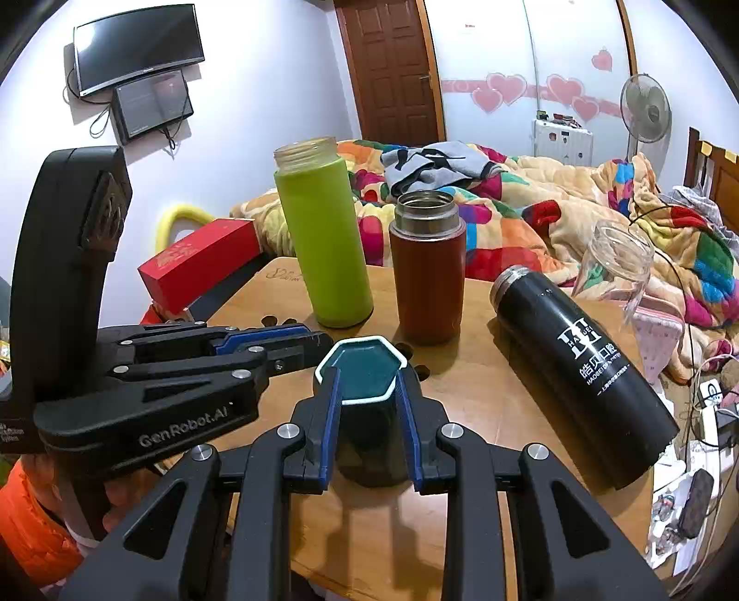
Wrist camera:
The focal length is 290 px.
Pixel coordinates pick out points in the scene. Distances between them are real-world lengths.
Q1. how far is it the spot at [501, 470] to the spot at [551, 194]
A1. Roughly 74.8 cm

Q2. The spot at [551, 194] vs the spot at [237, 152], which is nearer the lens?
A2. The spot at [551, 194]

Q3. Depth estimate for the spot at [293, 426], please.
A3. Roughly 8.1 cm

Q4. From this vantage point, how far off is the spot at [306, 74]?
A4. Roughly 173.5 cm

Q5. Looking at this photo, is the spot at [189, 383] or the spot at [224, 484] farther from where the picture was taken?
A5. The spot at [189, 383]

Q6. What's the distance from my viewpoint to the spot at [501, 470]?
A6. Roughly 6.4 cm

